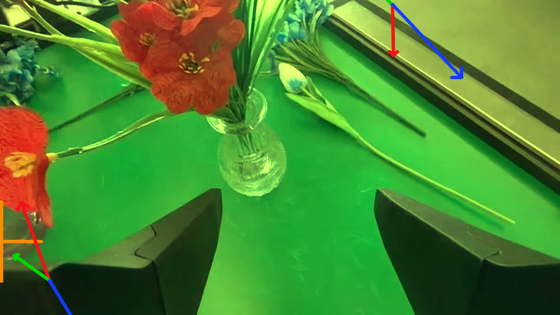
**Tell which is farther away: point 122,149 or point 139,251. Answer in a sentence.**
Point 122,149 is further away.

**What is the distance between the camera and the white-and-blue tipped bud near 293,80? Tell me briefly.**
Approximately 0.391 metres.

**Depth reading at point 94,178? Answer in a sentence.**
Point 94,178 sits about 0.368 metres away.

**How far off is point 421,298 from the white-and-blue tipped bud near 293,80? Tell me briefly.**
Roughly 0.343 metres.

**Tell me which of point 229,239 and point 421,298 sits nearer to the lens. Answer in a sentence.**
That would be point 421,298.

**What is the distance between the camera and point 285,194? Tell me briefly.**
Close to 0.338 metres.

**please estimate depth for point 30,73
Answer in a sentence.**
Point 30,73 sits about 0.431 metres away.

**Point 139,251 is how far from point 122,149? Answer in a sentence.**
That's roughly 0.376 metres.

